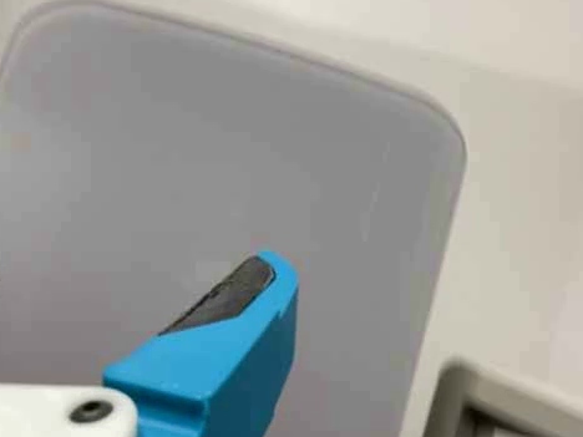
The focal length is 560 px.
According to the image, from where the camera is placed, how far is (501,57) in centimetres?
91.5

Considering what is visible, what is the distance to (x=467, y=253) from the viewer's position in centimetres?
88.2

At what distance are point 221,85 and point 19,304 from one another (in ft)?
0.544

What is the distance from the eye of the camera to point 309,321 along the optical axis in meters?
0.310

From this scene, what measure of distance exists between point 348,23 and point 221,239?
29.42 inches

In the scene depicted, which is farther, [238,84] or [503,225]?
[503,225]

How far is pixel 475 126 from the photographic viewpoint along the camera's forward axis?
0.904 meters

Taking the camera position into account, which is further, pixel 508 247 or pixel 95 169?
pixel 508 247

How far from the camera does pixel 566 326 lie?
846 millimetres

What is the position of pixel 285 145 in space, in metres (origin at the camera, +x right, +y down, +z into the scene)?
(-0.003, -0.042, 0.318)

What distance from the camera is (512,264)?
875mm

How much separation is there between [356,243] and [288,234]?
3.9 centimetres

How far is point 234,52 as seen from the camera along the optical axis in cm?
32.2

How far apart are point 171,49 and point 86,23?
0.163ft

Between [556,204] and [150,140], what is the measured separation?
75.1cm

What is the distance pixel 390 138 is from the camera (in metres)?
0.318

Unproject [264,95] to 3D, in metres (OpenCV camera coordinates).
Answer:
(-0.015, -0.071, 0.320)

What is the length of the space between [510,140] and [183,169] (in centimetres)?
71.7

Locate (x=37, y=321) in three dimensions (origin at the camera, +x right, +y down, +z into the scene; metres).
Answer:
(-0.140, 0.057, 0.312)

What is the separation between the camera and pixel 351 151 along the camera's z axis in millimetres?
318

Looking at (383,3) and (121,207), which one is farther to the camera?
(383,3)
